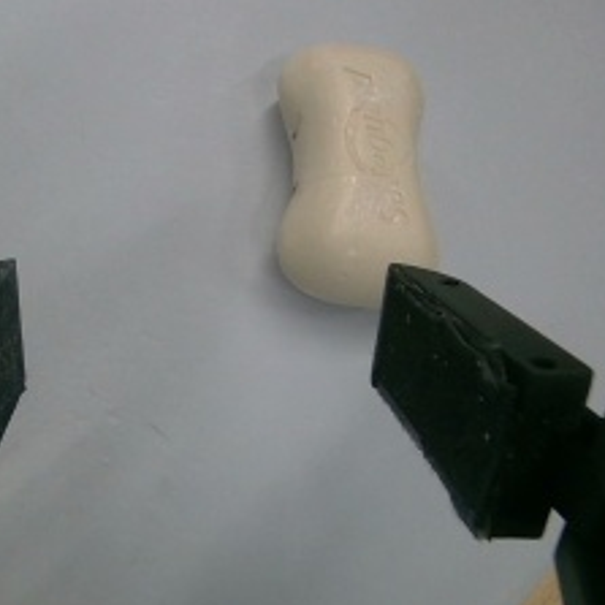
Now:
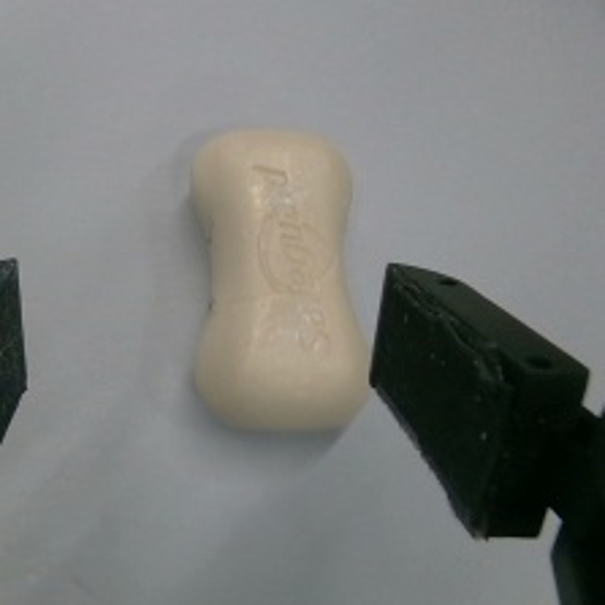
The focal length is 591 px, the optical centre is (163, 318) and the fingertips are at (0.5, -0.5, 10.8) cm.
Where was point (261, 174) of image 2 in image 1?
[350, 75]
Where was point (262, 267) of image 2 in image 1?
[348, 150]
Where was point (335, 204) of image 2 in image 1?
[412, 109]
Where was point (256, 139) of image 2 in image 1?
[344, 50]
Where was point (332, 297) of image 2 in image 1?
[409, 182]
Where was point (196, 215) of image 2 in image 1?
[281, 119]
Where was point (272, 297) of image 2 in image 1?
[357, 175]
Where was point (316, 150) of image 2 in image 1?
[397, 63]
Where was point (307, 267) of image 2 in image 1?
[389, 155]
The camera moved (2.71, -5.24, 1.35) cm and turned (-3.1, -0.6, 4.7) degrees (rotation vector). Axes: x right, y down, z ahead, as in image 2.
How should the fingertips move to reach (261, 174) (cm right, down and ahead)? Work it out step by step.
Same point in image 1: (350, 75)
Lens distortion: small
Corrected for the turn = (350, 75) rotated by (3.1, 0.6, -4.7) degrees = (339, 21)
Disparity in y = 21 − 174 = -153 px
Pixels from centre = 21 − 318 = -297 px
Depth = (focal length × move down − pixels from centre × move ahead) ÷ disparity = (591 × (-5.24) − (-297) × 1.35) ÷ (-153) = (-3096.84 − (-400.95)) ÷ (-153) = -2695.89 ÷ (-153) = 17.6 cm
Right of the camera = (x − centre x) × depth ÷ focal length = (261 − 163) × 17.6 ÷ 591 = 2.9 cm
Down from the camera = (y − centre y) × depth ÷ focal length = (174 − 318) × 17.6 ÷ 591 = -4.3 cm
Offset = (right, down, depth) − fingertips = (2.9, -4.3, 17.6) − (0.5, -0.5, 10.8) = (2.4, -3.8, 6.8) cm
If I closed now, would that point be between the fingertips? no
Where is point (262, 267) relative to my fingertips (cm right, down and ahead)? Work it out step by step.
Same point in image 1: (348, 150)
Lens distortion: small
Corrected for the turn = (348, 150) rotated by (3.1, 0.6, -4.7) degrees = (342, 99)
Disparity in y = 99 − 267 = -168 px
Pixels from centre = 99 − 318 = -219 px
Depth = (focal length × move down − pixels from centre × move ahead) ÷ disparity = (591 × (-5.24) − (-219) × 1.35) ÷ (-168) = (-3096.84 − (-295.65)) ÷ (-168) = -2801.19 ÷ (-168) = 16.7 cm
Right of the camera = (x − centre x) × depth ÷ focal length = (262 − 163) × 16.7 ÷ 591 = 2.8 cm
Down from the camera = (y − centre y) × depth ÷ focal length = (267 − 318) × 16.7 ÷ 591 = -1.4 cm
Offset = (right, down, depth) − fingertips = (2.8, -1.4, 16.7) − (0.5, -0.5, 10.8) = (2.3, -0.9, 5.9) cm
If I closed now, would that point be between the fingertips? no
